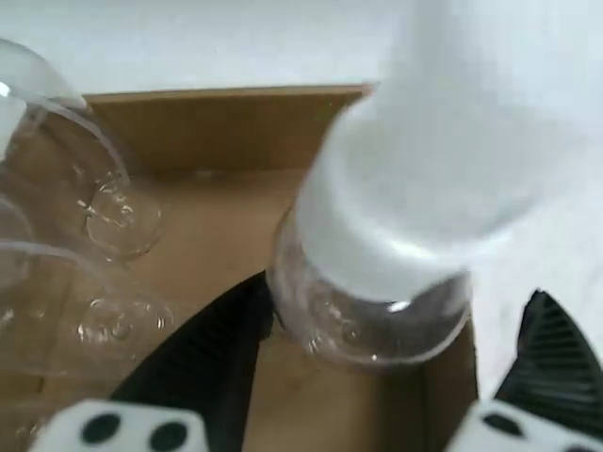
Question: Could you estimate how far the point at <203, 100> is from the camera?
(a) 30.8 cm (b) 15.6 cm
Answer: b

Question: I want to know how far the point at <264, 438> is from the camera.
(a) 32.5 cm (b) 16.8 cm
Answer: b

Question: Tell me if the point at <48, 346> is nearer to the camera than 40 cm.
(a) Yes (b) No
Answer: a

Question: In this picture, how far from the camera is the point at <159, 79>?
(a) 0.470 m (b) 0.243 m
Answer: b

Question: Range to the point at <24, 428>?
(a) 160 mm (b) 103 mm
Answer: a

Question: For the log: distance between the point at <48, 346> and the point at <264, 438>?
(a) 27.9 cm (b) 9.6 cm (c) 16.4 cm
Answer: b

